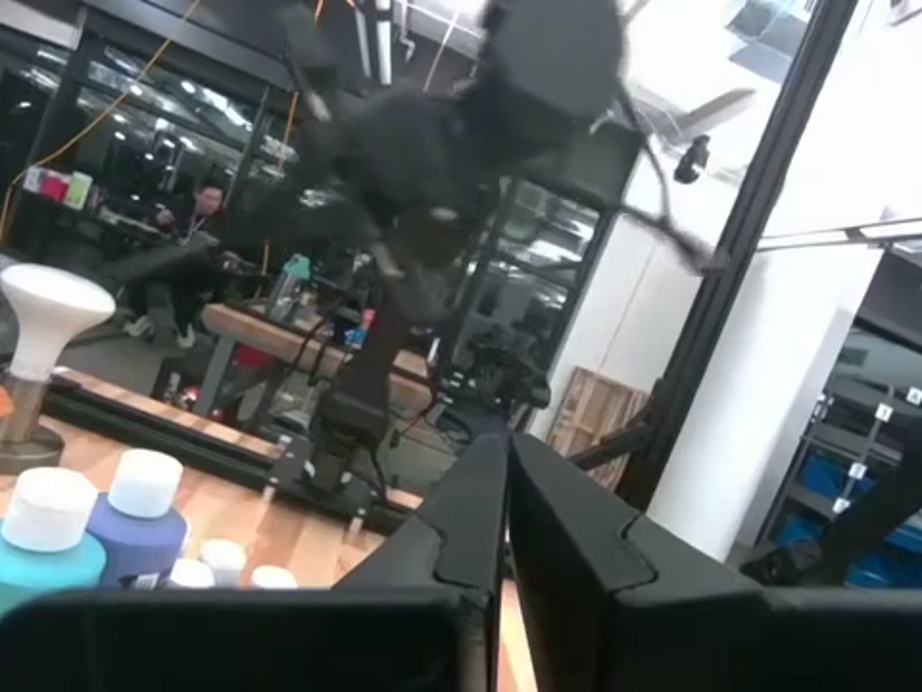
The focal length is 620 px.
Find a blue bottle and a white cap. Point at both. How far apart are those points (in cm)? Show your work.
Blue bottle: pixel (27, 556), depth ~ 24.2 cm
White cap: pixel (54, 498), depth ~ 24.6 cm
Gap across the image ~ 2.3 cm
Depth gap = 24.6 - 24.2 = 0.4 cm
Straight-line distance = sqrt(gap across the image**2 + depth gap**2) = sqrt(2.3**2 + 0.4**2) = 2.3 cm
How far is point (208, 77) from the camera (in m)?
3.742
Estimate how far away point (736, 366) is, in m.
3.580
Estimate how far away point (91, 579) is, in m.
0.249
